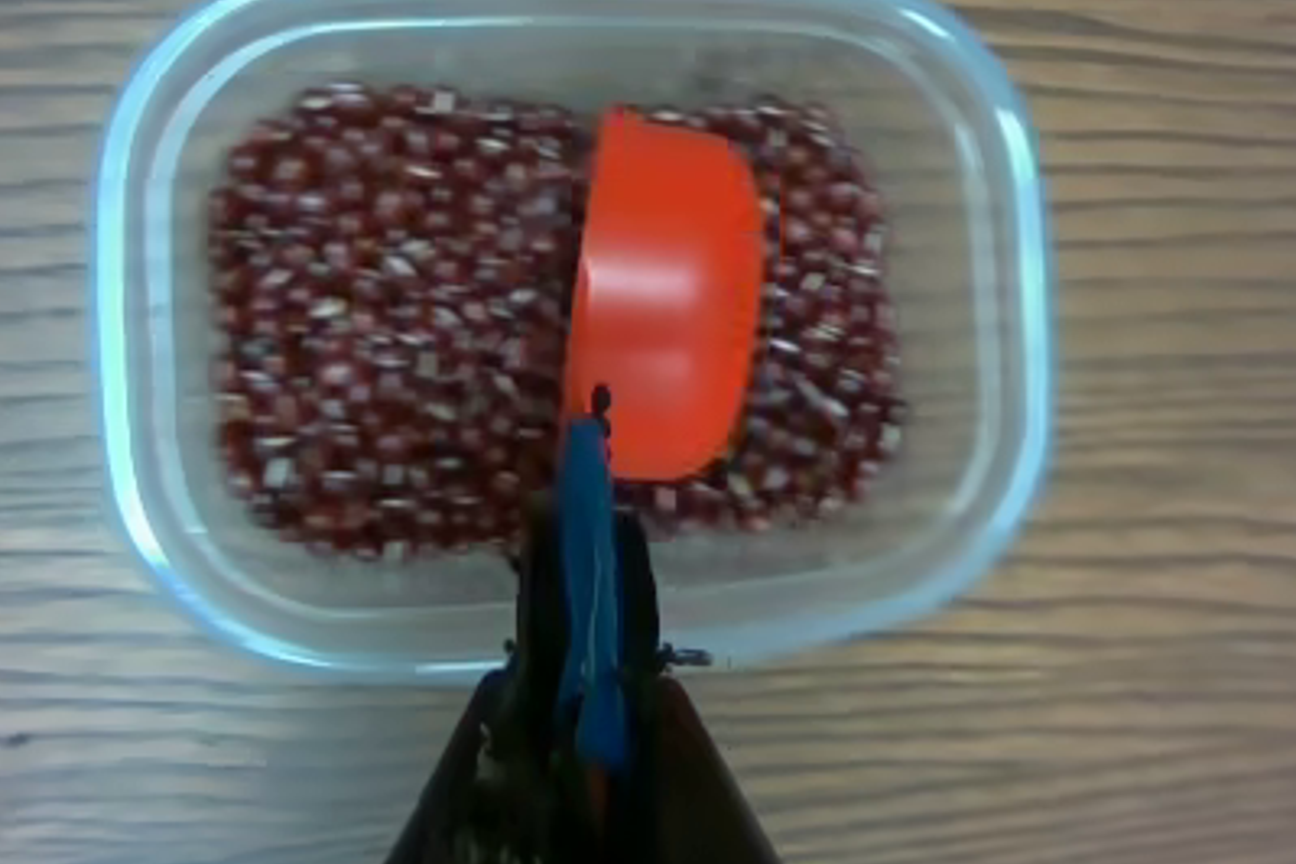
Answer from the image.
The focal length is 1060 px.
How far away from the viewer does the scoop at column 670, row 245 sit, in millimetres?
The scoop at column 670, row 245 sits about 160 mm away.
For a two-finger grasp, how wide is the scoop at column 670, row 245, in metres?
0.029 m
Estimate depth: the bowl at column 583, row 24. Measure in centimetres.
Maybe 18.2 cm.
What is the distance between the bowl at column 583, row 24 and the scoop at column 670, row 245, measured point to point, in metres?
Roughly 0.048 m in a straight line.
